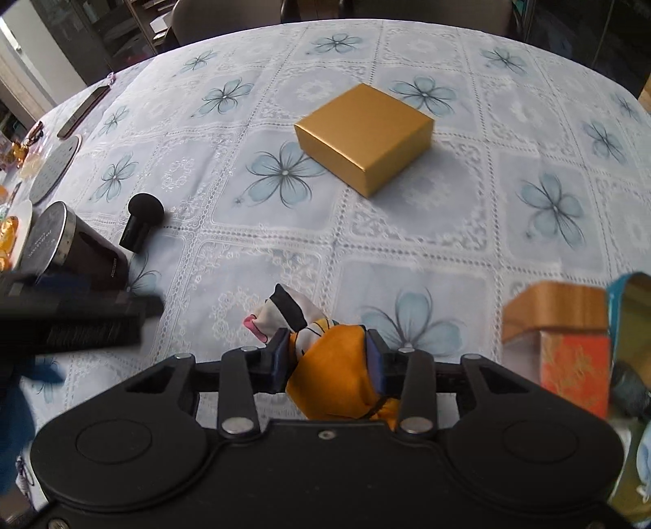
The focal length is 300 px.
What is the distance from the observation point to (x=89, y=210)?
0.31 meters

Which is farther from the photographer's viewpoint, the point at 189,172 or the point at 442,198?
the point at 189,172

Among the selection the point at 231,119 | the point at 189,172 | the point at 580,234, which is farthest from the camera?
the point at 231,119

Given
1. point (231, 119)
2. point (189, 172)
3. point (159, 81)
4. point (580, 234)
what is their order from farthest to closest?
point (159, 81), point (231, 119), point (189, 172), point (580, 234)

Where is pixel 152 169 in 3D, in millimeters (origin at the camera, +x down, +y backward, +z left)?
(-116, -313, 214)

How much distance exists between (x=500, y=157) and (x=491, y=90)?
0.12 m

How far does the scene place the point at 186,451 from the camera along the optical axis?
45mm

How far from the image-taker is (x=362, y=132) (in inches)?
9.08

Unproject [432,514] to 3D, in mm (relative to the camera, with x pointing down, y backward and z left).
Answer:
(39, -34, -16)

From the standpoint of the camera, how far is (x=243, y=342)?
0.22 m

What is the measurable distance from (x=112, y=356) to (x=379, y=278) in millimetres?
255

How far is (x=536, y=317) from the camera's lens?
136mm

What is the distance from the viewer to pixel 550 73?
0.986 feet

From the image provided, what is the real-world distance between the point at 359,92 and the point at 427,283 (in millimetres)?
184

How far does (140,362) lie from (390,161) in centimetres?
27.2

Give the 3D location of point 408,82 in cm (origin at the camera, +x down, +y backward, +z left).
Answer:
(-21.8, -30.7, -9.6)

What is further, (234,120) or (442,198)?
(234,120)

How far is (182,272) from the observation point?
9.77 inches

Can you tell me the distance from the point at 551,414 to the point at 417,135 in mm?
229

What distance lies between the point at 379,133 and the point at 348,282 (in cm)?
12.2

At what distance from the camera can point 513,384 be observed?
0.07 metres

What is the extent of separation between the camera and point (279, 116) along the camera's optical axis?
308mm
